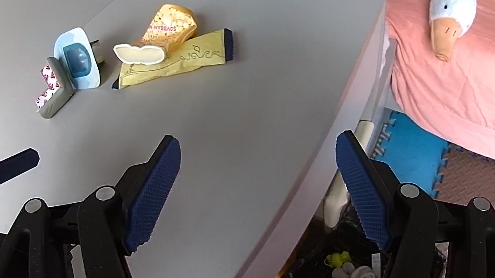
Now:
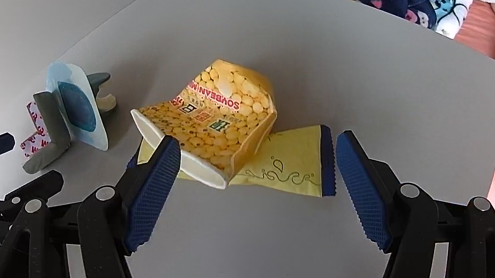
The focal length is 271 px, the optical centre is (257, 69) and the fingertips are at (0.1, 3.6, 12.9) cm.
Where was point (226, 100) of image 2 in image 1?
[169, 27]
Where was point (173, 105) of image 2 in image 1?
[140, 43]
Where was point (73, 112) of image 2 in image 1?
[75, 65]
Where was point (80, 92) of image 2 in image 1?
[81, 46]
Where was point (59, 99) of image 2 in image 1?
[64, 61]
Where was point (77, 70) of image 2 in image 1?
[79, 32]
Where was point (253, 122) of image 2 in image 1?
[183, 32]
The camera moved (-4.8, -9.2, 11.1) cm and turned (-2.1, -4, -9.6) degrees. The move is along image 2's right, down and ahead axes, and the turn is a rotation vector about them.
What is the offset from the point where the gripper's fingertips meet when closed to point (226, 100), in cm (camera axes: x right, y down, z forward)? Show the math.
Same point in image 1: (169, 27)
Lens distortion: small
Without the rotation = (169, 27) rotated by (2.1, 4, 9.6) degrees = (198, 5)
Parallax in y = 5 - 100 = -95 px
Pixels from centre = 5 - 69 = -64 px
Depth = (focal length × move down - pixels from centre × move ahead) / parallax = (271 × (-9.2) - (-64) × 11.1) / (-95) = (-2493.2 - (-710.4)) / (-95) = -1782.8 / (-95) = 18.8 cm
Right of the camera = (x - centre x) × depth / focal length = (226 - 257) × 18.8 / 271 = -2.2 cm
Down from the camera = (y - centre y) × depth / focal length = (100 - 69) × 18.8 / 271 = 2.2 cm
From the fingertips = (right, down, depth) - fingertips = (-2.2, 2.2, 18.8) - (0.1, 3.6, 12.9) = (-2.3, -1.4, 5.9) cm
If I closed now, would that point be between the fingertips? no
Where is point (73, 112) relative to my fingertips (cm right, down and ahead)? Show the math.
Same point in image 1: (75, 65)
Lens distortion: too large to triangulate
Depth by eye ≈ 20.1 cm
Right of the camera ≈ -16.6 cm
Down from the camera ≈ 3.9 cm
From the fingertips = (right, down, depth) - fingertips = (-16.6, 3.9, 20.1) - (0.1, 3.6, 12.9) = (-16.7, 0.3, 7.2) cm
If I closed now, would that point be between the fingertips? no
